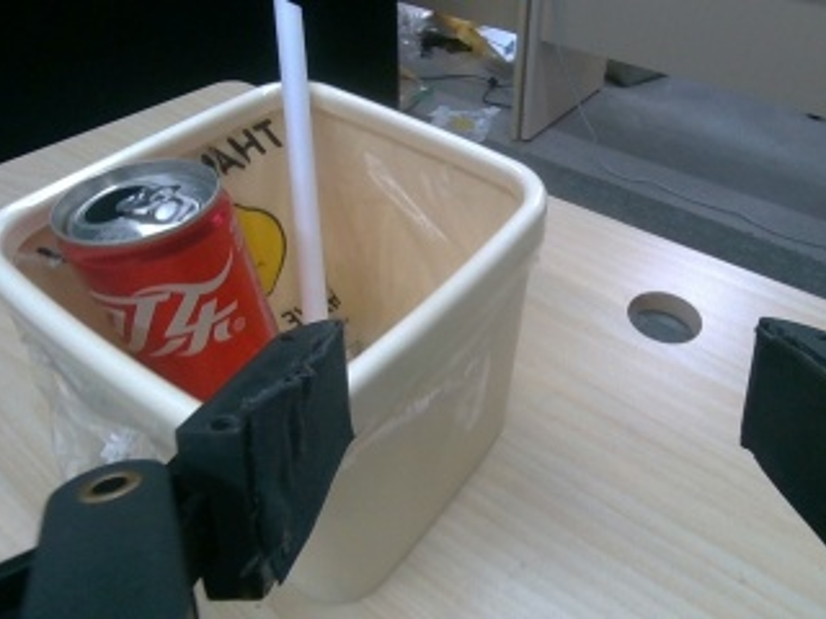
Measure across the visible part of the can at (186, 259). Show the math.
True size ≈ 5.4 cm
Endpoints: (109, 315), (239, 222)
Size in the image = √((239 − 109)² + (315 − 222)²) = 160 px
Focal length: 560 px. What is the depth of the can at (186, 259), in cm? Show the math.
Distance = focal length × true size ÷ size in the image = 560 × 5.4 ÷ 160 = 18.9 cm
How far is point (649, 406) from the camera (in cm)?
32.7
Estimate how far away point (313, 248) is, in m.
0.256
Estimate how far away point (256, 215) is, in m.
0.285
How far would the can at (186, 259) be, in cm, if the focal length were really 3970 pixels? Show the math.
Distance = focal length × true size ÷ size in the image = 3970 × 5.4 ÷ 160 = 134.0 cm
